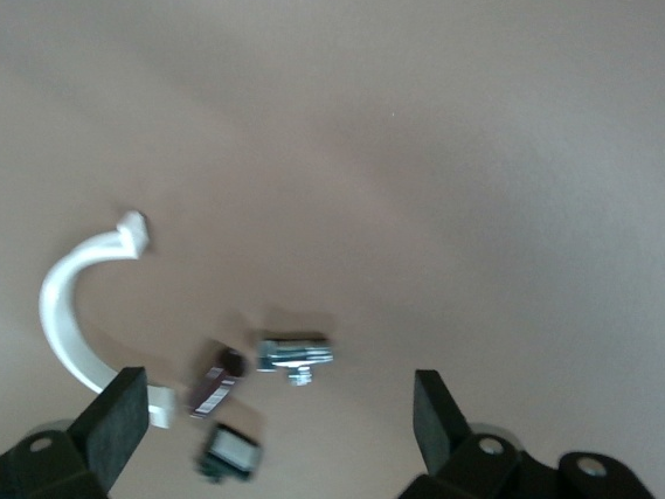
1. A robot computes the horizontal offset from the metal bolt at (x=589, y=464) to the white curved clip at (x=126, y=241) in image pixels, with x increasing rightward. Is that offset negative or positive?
negative
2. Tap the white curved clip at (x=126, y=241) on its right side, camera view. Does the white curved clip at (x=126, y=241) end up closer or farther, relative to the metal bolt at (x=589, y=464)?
farther
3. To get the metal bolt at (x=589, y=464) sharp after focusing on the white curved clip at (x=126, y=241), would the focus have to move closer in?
yes
